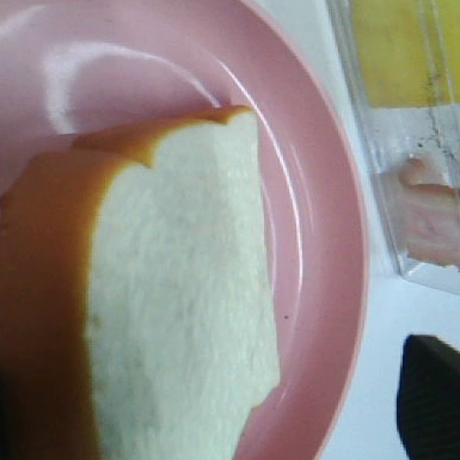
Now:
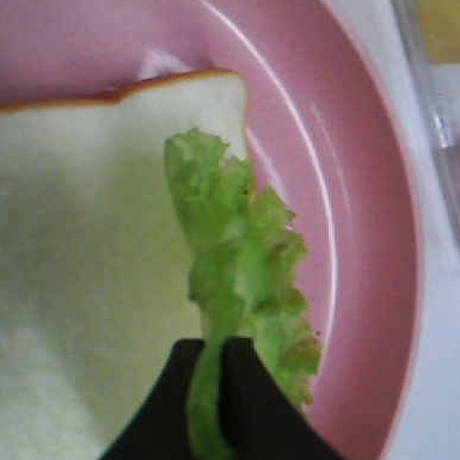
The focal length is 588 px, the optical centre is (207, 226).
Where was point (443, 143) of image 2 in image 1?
[379, 170]
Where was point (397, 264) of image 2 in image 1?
[349, 261]
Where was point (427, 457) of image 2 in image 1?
[367, 426]
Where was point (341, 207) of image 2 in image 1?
[306, 216]
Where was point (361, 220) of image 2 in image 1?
[321, 226]
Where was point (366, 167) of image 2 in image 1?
[326, 185]
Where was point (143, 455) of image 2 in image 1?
on the gripper
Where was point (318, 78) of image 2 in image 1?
[292, 115]
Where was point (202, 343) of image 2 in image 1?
on the gripper
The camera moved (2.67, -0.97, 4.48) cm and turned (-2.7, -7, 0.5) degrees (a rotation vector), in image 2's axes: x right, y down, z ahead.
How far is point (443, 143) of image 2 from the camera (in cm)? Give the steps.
In image 1: (379, 170)
Lens distortion: small
Without the rotation = (379, 170) rotated by (2.7, 7, -0.5) degrees = (461, 137)
Shift in x = 461 − 443 = 18 px
Pixels from centre = 461 − 207 = 254 px
Depth = (focal length × move right − pixels from centre × move ahead) ÷ shift = (588 × 2.67 − 254 × 4.48) ÷ 18 = (1569.96 − 1137.92) ÷ 18 = 432.04 ÷ 18 = 24.0 cm
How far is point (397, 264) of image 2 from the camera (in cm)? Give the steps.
In image 1: (349, 261)
Lens distortion: small
Without the rotation = (349, 261) rotated by (2.7, 7, -0.5) degrees = (428, 232)
Shift in y = 232 − 264 = -32 px
Pixels from centre = 232 − 226 = 6 px
Depth = (focal length × move down − pixels from centre × move ahead) ÷ shift = (588 × (-0.97) − 6 × 4.48) ÷ (-32) = (-570.36 − 26.88) ÷ (-32) = -597.24 ÷ (-32) = 18.7 cm
